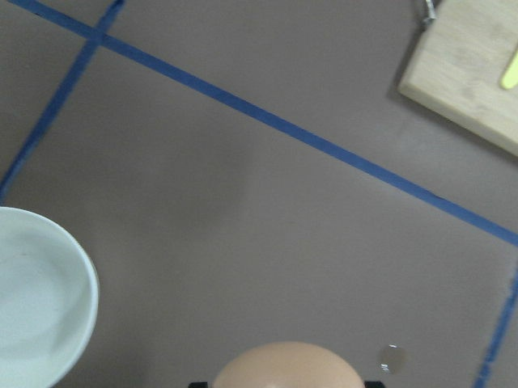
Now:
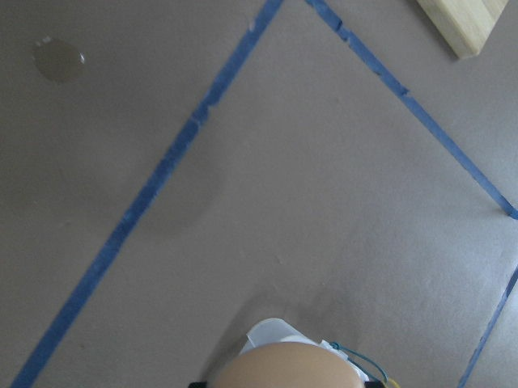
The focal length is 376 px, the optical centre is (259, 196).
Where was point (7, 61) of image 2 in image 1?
[377, 373]
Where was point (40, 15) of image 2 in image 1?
[390, 338]
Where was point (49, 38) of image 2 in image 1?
[397, 351]
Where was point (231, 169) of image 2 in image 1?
out of view
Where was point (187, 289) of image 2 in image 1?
out of view
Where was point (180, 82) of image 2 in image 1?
[477, 355]
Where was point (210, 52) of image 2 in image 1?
[492, 326]
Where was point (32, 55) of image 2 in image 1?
[389, 365]
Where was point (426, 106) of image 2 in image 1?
out of view
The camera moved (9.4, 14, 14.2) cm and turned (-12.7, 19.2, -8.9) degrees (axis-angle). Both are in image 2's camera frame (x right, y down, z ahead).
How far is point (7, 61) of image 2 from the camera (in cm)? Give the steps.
Same point in image 1: (377, 373)
Lens distortion: small
Corrected for the turn = (377, 373) rotated by (12.7, -19.2, 8.9) degrees = (224, 280)
Shift in y = 280 − 61 = 219 px
Pixels from centre = 280 − 196 = 84 px
Depth = (focal length × move down − pixels from centre × move ahead) ÷ shift = (376 × 14 − 84 × 14.2) ÷ 219 = (5264 − 1192.8) ÷ 219 = 4071.2 ÷ 219 = 18.6 cm
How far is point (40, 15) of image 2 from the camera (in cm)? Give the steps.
Same point in image 1: (390, 338)
Lens distortion: small
Corrected for the turn = (390, 338) rotated by (12.7, -19.2, 8.9) degrees = (241, 251)
Shift in y = 251 − 15 = 236 px
Pixels from centre = 251 − 196 = 55 px
Depth = (focal length × move down − pixels from centre × move ahead) ÷ shift = (376 × 14 − 55 × 14.2) ÷ 236 = (5264 − 781) ÷ 236 = 4483 ÷ 236 = 19.0 cm
